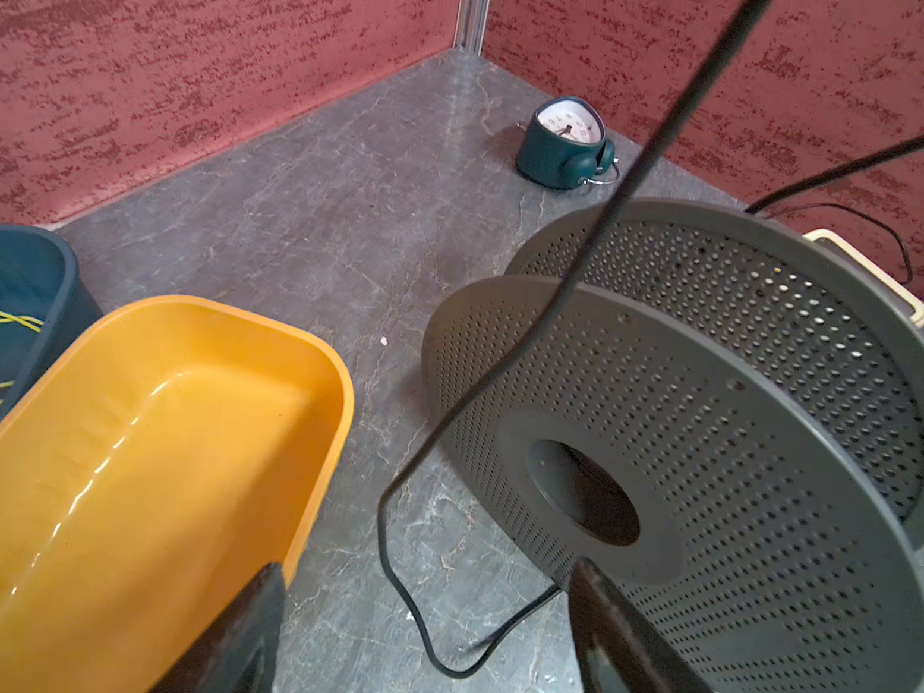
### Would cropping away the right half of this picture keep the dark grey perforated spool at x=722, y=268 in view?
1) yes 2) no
2) no

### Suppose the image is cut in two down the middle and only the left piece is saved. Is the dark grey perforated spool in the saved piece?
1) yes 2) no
2) no

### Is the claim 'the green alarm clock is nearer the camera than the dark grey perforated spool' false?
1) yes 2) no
1) yes

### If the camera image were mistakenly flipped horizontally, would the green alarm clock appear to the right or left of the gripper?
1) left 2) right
1) left

